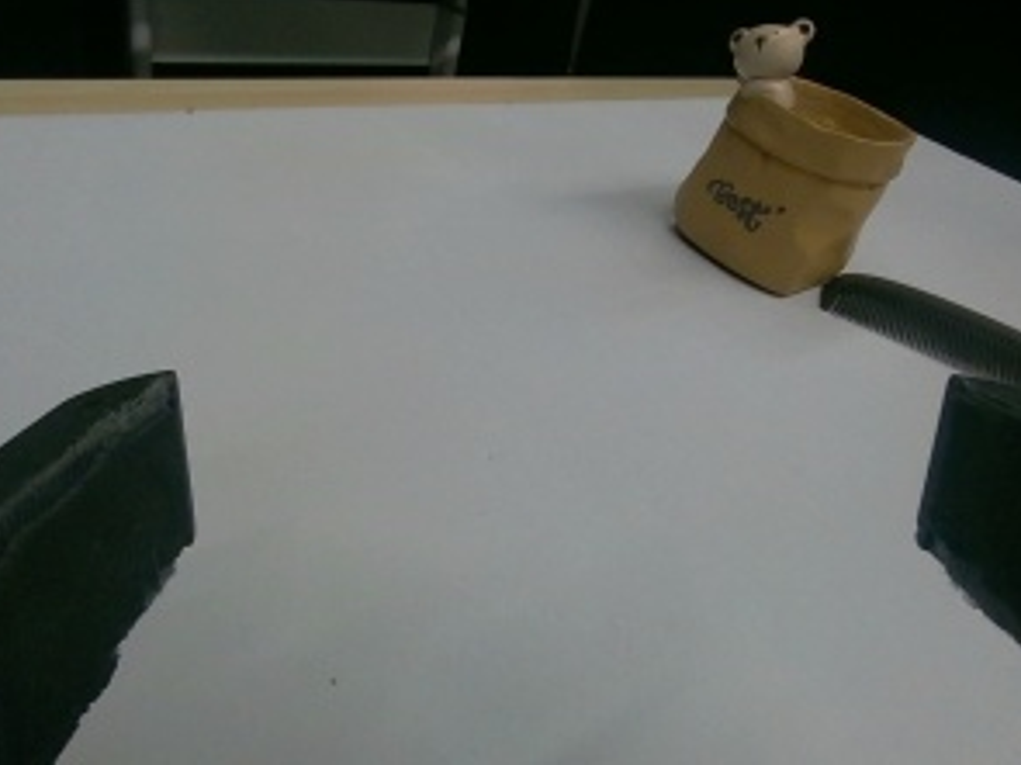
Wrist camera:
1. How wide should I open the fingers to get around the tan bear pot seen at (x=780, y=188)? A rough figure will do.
I'd estimate 7 cm.
